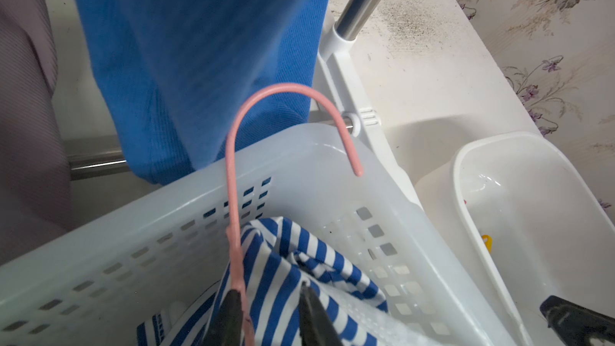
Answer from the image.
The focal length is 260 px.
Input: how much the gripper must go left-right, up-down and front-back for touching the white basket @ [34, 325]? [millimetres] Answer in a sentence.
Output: From the current fingertip position, the white basket @ [34, 325] is reached by moving 90 millimeters to the left, 10 millimeters down and 3 millimeters back.
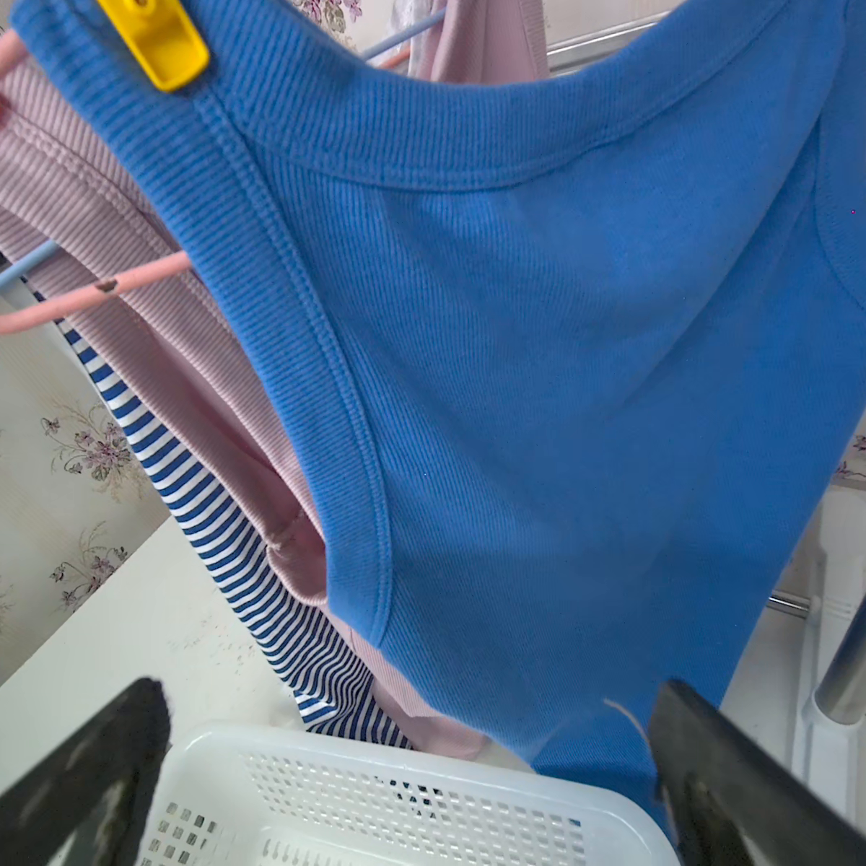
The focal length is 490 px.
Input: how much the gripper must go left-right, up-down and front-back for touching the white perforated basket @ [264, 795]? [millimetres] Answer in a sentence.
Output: From the current fingertip position, the white perforated basket @ [264, 795] is reached by moving 113 millimeters to the left, 334 millimeters down and 164 millimeters forward.
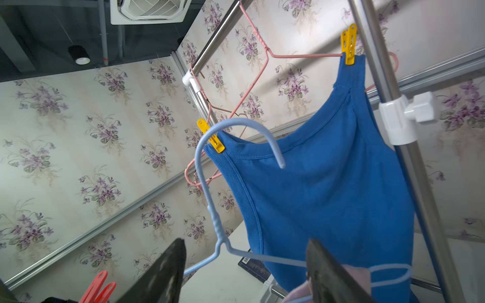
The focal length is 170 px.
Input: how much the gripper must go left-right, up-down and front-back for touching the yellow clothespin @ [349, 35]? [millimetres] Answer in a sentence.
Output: From the current fingertip position, the yellow clothespin @ [349, 35] is reached by moving 169 millimeters to the right, 121 millimeters up and 265 millimeters forward.
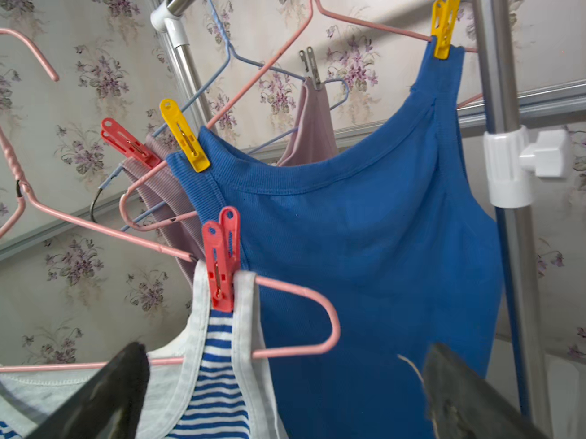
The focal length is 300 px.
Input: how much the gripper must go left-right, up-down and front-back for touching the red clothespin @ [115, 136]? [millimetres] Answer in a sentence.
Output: From the current fingertip position, the red clothespin @ [115, 136] is reached by moving 152 millimeters to the left, 5 millimeters up and 199 millimeters forward.
